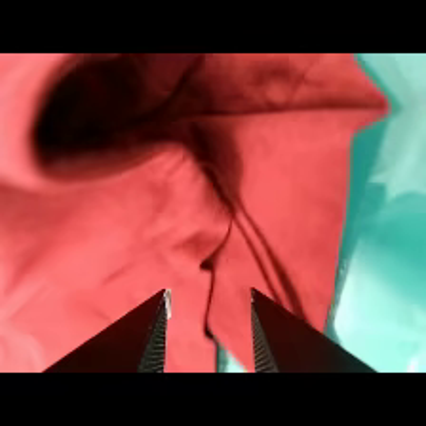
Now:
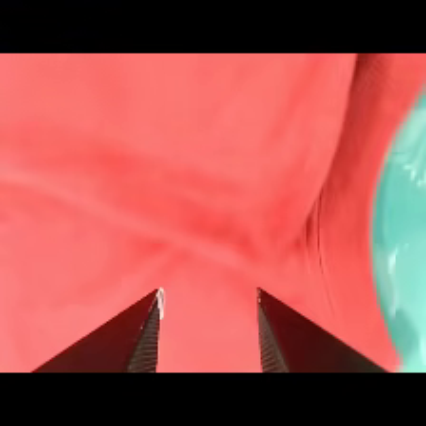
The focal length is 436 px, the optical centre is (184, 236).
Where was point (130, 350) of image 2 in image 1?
on the gripper
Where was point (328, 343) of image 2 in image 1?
on the gripper
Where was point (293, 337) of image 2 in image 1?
on the gripper
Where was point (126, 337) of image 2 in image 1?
on the gripper
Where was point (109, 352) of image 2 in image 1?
on the gripper
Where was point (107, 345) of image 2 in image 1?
on the gripper
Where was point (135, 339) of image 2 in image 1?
on the gripper
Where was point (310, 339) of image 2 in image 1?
on the gripper
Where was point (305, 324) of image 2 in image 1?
on the gripper
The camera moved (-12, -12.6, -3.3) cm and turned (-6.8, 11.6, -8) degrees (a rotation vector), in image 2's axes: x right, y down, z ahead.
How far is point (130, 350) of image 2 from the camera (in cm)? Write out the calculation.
In image 1: it moves with the camera, so can't triangulate
Estimated depth ~ 12.3 cm
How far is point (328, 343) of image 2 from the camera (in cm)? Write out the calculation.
In image 1: it moves with the camera, so can't triangulate
Estimated depth ~ 11.7 cm
